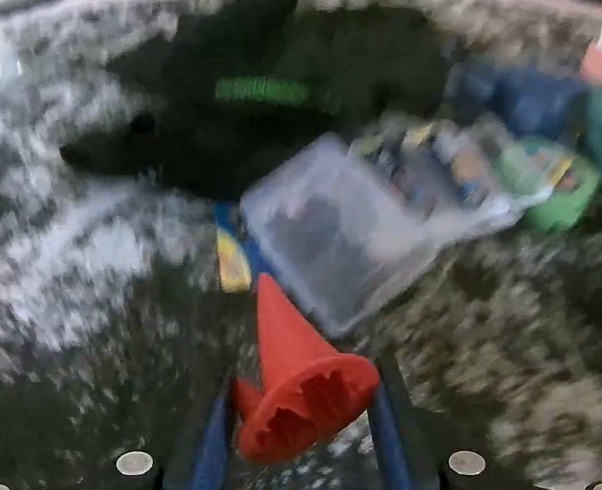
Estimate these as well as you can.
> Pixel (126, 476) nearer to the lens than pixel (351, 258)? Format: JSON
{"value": true}
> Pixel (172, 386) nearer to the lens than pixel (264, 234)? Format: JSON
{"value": true}
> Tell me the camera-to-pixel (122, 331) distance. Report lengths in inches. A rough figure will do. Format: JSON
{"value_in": 6}
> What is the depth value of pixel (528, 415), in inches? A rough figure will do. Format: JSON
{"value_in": 6}
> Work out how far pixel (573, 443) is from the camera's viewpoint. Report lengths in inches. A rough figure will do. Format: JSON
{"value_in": 5}
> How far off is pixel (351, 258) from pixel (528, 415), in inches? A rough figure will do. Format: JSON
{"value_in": 4}
